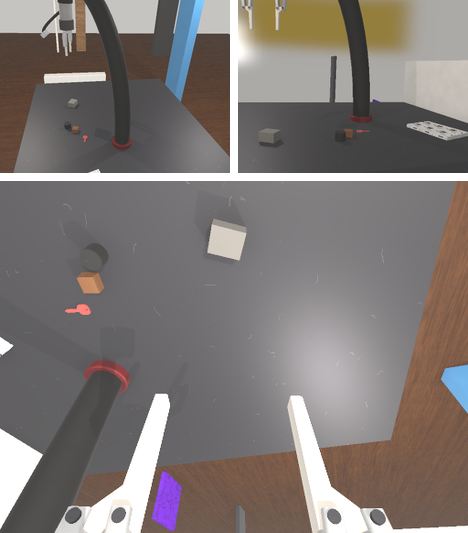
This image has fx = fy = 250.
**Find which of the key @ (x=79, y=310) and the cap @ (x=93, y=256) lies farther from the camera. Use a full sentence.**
Between the key @ (x=79, y=310) and the cap @ (x=93, y=256), the one lying at greater depth is the key.

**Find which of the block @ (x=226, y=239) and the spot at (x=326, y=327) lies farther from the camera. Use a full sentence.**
Between the block @ (x=226, y=239) and the spot at (x=326, y=327), the one lying at greater depth is the spot at (x=326, y=327).

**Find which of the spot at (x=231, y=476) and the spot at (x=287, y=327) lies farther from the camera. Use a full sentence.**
Between the spot at (x=231, y=476) and the spot at (x=287, y=327), the one lying at greater depth is the spot at (x=231, y=476).

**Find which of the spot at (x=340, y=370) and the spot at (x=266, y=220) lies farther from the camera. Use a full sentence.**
Between the spot at (x=340, y=370) and the spot at (x=266, y=220), the one lying at greater depth is the spot at (x=340, y=370).

